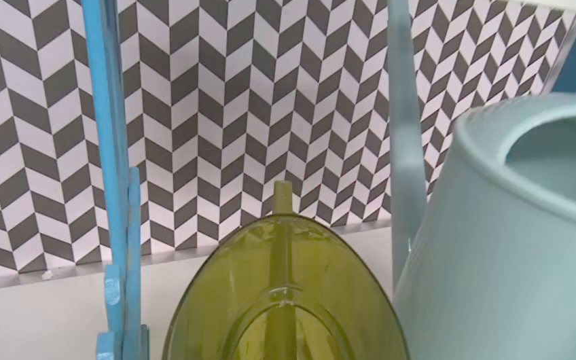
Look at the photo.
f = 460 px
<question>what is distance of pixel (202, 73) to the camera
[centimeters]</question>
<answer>42.0 centimeters</answer>
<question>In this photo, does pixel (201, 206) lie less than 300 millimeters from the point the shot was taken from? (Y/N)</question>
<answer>N</answer>
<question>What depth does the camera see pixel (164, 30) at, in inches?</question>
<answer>15.4 inches</answer>
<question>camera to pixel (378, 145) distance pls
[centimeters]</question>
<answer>54.4 centimeters</answer>
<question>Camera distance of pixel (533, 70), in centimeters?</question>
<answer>61.3 centimeters</answer>
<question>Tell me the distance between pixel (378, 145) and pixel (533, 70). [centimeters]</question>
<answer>22.4 centimeters</answer>
